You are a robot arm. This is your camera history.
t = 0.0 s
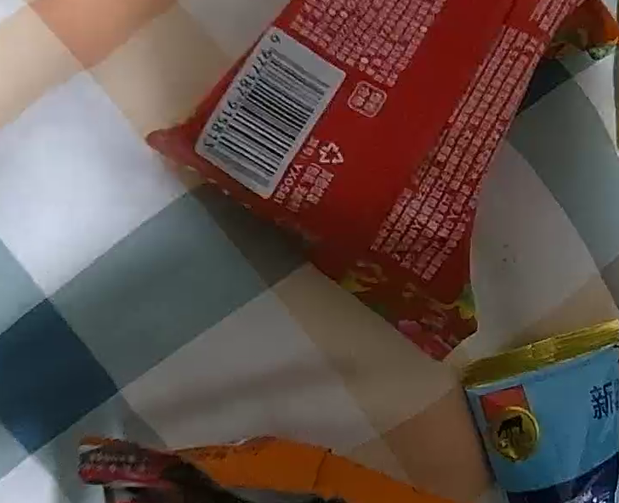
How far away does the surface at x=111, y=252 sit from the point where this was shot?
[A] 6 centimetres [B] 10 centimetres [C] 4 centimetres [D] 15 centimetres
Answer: B
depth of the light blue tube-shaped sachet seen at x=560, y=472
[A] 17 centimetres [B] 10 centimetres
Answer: B
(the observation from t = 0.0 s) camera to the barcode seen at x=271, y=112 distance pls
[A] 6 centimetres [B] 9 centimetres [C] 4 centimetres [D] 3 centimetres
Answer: B
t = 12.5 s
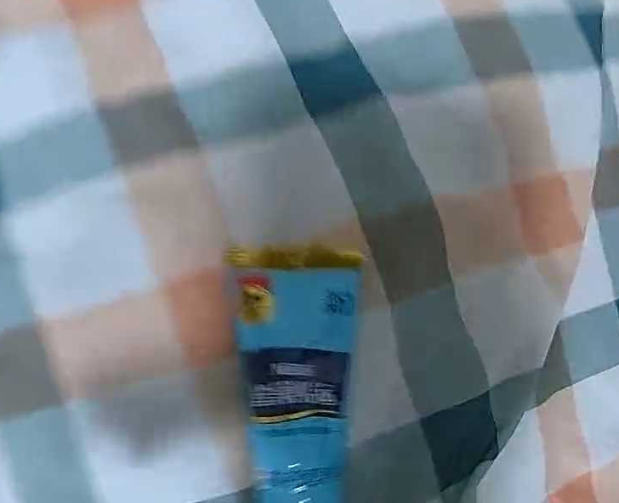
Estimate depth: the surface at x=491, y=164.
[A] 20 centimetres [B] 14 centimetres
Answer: A
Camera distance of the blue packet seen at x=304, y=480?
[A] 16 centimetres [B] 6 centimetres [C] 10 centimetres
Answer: A
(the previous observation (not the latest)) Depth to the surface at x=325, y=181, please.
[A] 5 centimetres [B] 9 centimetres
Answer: B
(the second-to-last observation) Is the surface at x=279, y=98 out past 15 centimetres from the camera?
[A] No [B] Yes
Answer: A
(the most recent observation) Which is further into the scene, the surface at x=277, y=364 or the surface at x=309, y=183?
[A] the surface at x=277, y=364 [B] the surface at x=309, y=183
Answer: B
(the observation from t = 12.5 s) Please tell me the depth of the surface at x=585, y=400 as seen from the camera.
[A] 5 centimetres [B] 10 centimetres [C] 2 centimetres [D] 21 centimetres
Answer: D
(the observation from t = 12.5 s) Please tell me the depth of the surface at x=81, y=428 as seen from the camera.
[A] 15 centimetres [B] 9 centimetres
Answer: A
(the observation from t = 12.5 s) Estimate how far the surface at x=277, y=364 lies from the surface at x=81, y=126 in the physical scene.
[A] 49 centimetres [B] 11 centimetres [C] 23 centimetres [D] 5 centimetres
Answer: B
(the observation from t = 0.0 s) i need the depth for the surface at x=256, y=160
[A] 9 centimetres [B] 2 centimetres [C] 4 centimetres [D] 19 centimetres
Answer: A
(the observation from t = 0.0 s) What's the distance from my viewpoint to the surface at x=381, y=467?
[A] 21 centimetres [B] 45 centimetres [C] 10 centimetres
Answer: C
